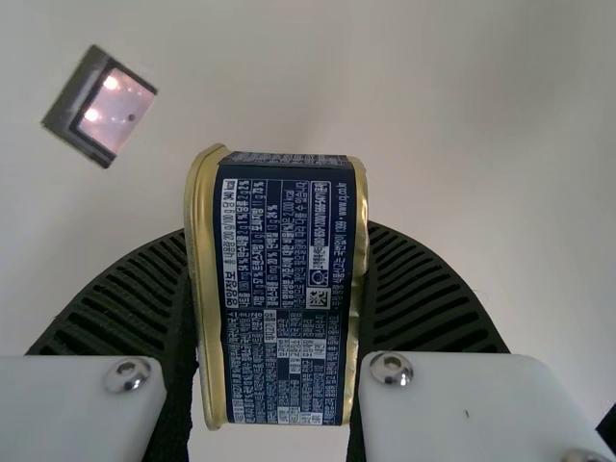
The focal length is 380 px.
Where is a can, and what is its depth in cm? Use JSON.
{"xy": [276, 221], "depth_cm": 9.8}
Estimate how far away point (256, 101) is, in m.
0.231
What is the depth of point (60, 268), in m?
0.238
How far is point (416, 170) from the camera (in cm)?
23.4
